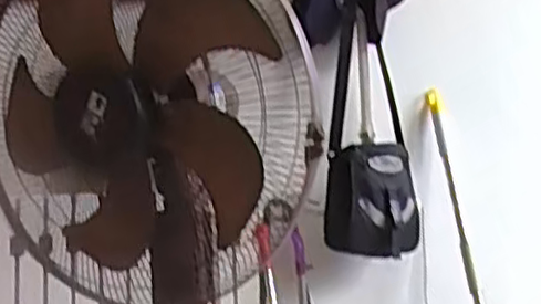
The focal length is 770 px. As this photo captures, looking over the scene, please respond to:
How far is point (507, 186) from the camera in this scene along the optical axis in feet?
6.05

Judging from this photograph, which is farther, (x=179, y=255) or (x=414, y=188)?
(x=414, y=188)

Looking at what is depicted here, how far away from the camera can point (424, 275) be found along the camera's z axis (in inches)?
68.42

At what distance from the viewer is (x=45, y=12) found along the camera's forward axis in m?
1.03

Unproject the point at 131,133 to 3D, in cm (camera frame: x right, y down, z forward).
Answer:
(-16.3, -2.2, 90.1)

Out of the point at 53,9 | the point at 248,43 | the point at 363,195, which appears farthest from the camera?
the point at 363,195

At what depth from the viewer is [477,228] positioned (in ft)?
5.88

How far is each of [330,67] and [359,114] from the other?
0.12m

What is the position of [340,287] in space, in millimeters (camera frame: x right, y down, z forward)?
(156, 304, 1720)

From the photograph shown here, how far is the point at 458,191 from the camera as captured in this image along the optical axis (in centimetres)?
178.4

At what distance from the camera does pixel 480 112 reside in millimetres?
1858

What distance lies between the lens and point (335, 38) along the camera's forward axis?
5.428 feet

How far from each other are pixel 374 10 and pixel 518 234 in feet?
2.10

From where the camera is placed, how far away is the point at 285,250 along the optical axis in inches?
64.85

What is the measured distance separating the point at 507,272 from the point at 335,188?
20.03 inches

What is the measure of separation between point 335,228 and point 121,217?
0.69m

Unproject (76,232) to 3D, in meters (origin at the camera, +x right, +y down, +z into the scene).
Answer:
(-0.264, 0.110, 1.052)

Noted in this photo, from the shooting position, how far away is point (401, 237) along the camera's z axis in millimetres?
1647

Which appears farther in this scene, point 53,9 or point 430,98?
point 430,98

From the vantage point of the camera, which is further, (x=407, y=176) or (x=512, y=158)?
(x=512, y=158)

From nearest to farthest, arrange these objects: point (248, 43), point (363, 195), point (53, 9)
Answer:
1. point (248, 43)
2. point (53, 9)
3. point (363, 195)

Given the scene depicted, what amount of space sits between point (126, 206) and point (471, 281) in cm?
93.1

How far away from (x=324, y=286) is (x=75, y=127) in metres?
0.95
